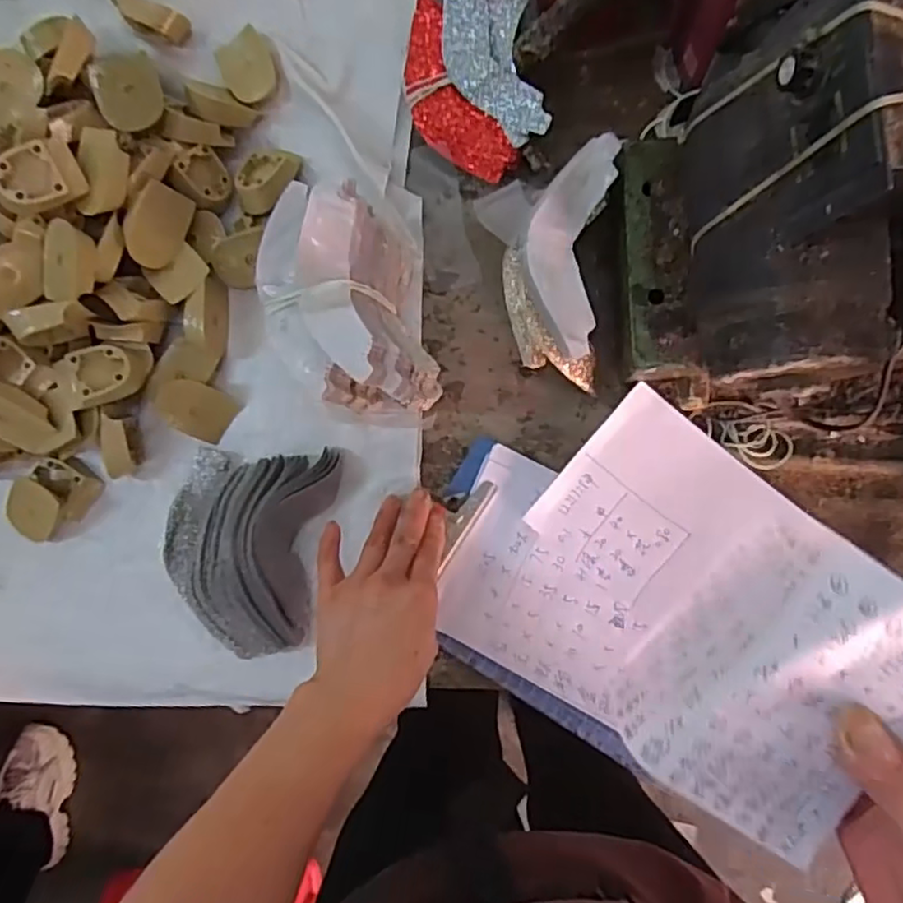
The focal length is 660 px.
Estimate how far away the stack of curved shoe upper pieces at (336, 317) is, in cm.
44.2
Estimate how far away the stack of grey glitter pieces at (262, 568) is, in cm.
48.3
